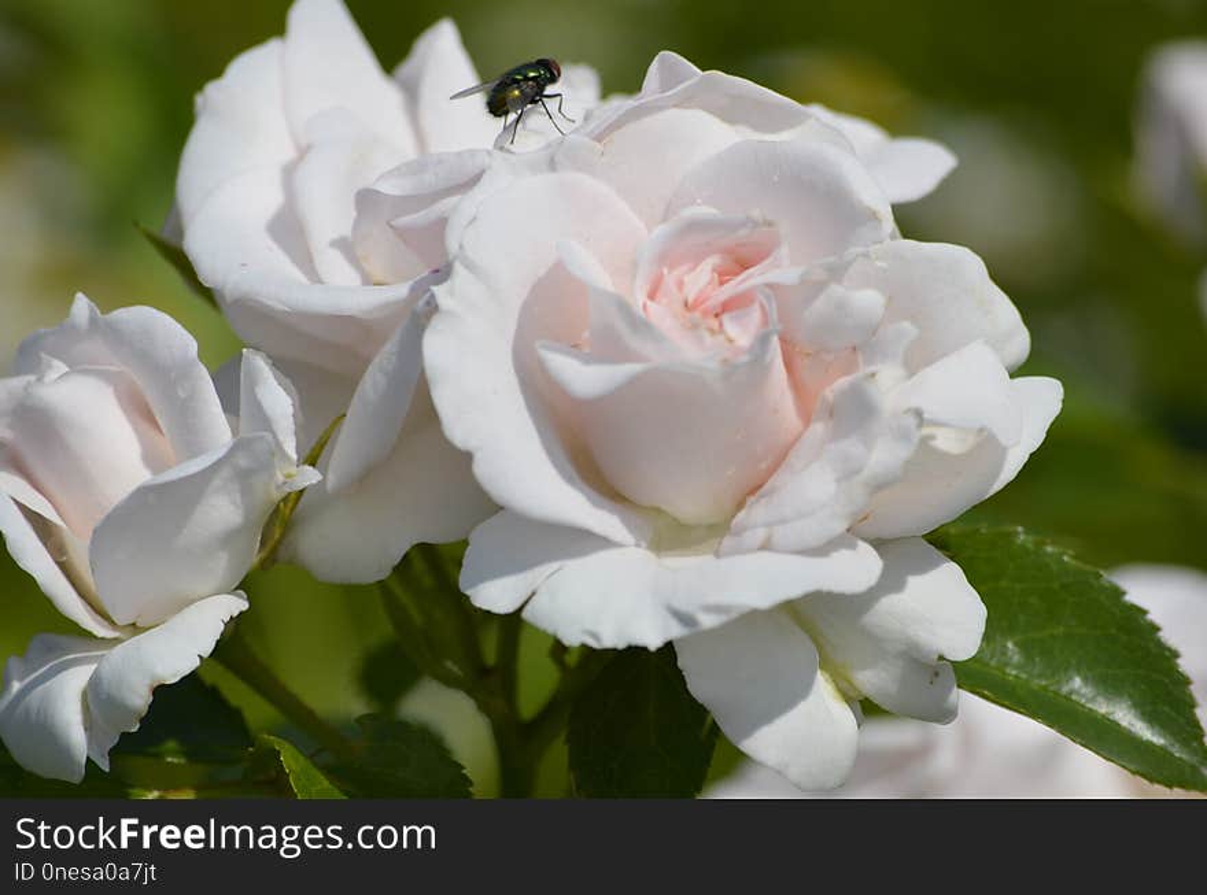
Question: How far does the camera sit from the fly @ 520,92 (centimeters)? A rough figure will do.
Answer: 28

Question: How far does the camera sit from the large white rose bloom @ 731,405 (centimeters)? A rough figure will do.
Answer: 24

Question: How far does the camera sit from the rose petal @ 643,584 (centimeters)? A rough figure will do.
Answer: 24

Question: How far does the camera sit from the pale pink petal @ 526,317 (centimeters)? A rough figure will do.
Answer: 25

